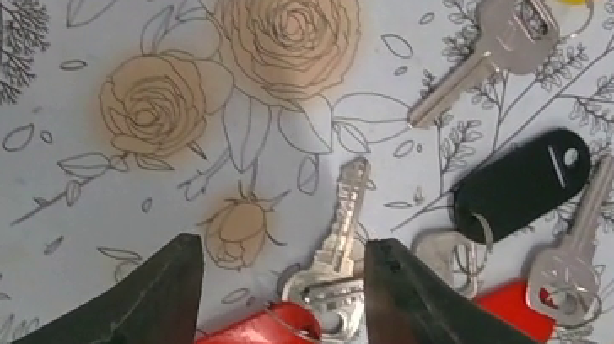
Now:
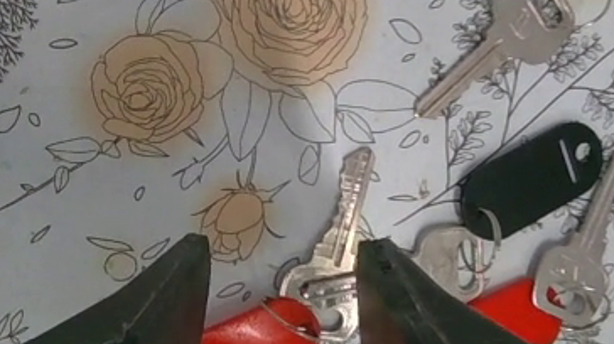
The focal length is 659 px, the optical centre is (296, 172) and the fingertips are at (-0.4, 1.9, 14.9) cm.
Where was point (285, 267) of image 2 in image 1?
[286, 273]
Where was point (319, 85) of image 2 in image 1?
[316, 98]
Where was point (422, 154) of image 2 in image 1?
[416, 162]
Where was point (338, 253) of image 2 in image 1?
[337, 259]
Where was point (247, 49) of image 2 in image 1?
[246, 66]
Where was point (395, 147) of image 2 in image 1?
[390, 156]
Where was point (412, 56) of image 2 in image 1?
[404, 69]
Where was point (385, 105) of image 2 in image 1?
[379, 116]
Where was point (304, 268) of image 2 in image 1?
[305, 274]
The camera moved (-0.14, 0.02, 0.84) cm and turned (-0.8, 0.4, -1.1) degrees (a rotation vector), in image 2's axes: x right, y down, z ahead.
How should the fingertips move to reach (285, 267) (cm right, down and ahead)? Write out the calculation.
In image 1: (286, 273)
Lens distortion: small
Corrected for the turn = (286, 273) rotated by (0.8, -0.4, 1.1) degrees = (280, 263)
Disparity in x = 280 − 285 = -5 px, too small to triangulate
Estimated depth ≈ 17.3 cm
Right of the camera = (x − centre x) × depth ÷ focal length = (285 − 296) × 17.3 ÷ 659 = -0.3 cm
Down from the camera = (y − centre y) × depth ÷ focal length = (267 − 172) × 17.3 ÷ 659 = 2.5 cm
From the fingertips = (right, down, depth) − fingertips = (-0.3, 2.5, 17.3) − (-0.4, 1.9, 14.9) = (0.1, 0.6, 2.4) cm
Between the fingers? no
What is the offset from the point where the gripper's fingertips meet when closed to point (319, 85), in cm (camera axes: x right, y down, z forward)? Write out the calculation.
In image 1: (316, 98)
Lens distortion: small
Corrected for the turn = (316, 98) rotated by (0.8, -0.4, 1.1) degrees = (313, 89)
Disparity in x = 313 − 319 = -6 px, too small to triangulate
Estimated depth ≈ 16.9 cm
Right of the camera = (x − centre x) × depth ÷ focal length = (319 − 296) × 16.9 ÷ 659 = 0.6 cm
Down from the camera = (y − centre y) × depth ÷ focal length = (85 − 172) × 16.9 ÷ 659 = -2.2 cm
From the fingertips = (right, down, depth) − fingertips = (0.6, -2.2, 16.9) − (-0.4, 1.9, 14.9) = (1.0, -4.1, 2.0) cm
Between the fingers? no
